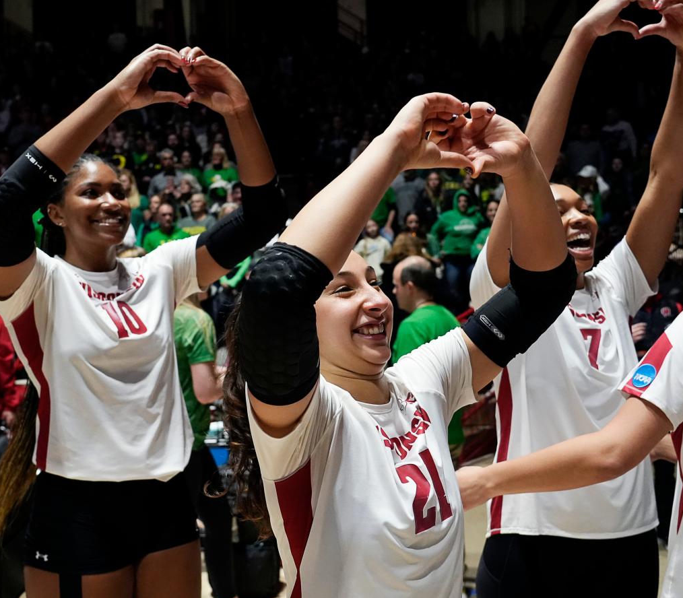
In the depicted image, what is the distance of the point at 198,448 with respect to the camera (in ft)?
14.2

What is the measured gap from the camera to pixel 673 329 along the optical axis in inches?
67.1

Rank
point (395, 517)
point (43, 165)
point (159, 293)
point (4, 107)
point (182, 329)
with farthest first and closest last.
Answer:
point (4, 107), point (182, 329), point (159, 293), point (43, 165), point (395, 517)

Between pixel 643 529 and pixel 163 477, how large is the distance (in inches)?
48.5

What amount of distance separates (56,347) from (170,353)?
0.30 meters

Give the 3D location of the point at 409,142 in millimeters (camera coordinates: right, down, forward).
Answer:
(104, -240, 1410)

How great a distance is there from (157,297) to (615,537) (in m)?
1.34

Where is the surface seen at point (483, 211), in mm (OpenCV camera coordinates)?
(1512, -933, 9782)

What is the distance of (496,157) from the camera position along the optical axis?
1549 mm

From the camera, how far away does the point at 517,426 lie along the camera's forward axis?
2440 mm

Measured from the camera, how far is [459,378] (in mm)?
1863

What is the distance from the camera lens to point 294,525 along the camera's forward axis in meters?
1.52

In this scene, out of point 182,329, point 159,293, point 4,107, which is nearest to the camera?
point 159,293

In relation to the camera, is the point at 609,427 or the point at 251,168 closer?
the point at 609,427

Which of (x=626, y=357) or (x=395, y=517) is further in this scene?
(x=626, y=357)

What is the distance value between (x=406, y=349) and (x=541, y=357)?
2.24 metres

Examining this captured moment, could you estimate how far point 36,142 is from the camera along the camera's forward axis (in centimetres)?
221

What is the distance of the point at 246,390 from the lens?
1393mm

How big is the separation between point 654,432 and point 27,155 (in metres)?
1.50

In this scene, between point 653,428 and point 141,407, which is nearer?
point 653,428

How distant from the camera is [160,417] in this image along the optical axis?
239 cm

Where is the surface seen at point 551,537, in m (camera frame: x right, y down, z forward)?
(0.53, 0.60, 2.34)

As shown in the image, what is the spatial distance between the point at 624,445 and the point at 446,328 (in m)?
3.02
